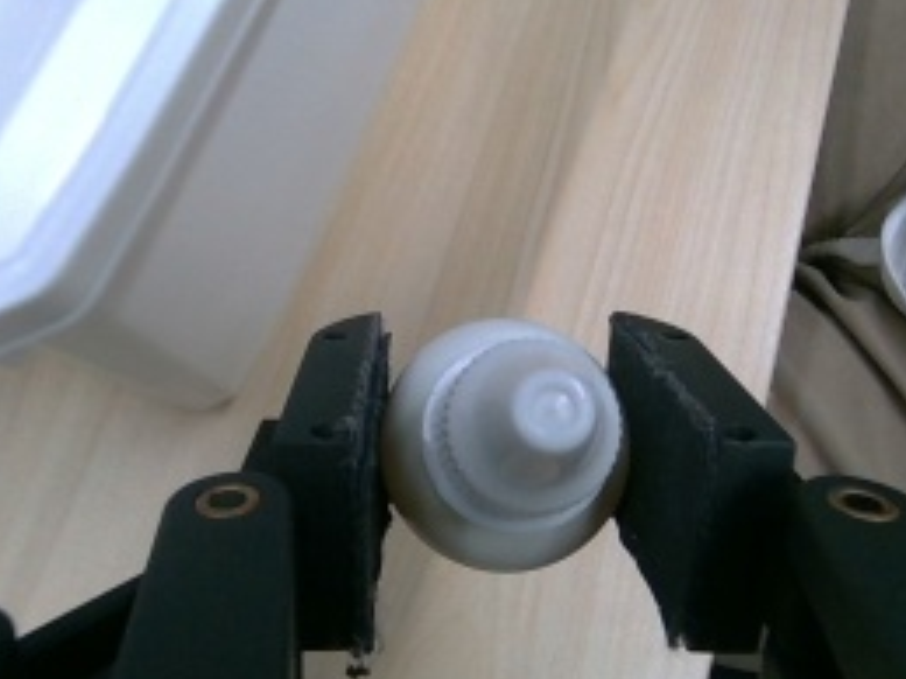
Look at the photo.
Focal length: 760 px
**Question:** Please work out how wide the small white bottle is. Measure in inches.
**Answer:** About 1.1 in.

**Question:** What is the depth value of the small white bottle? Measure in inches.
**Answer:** About 3.2 in.

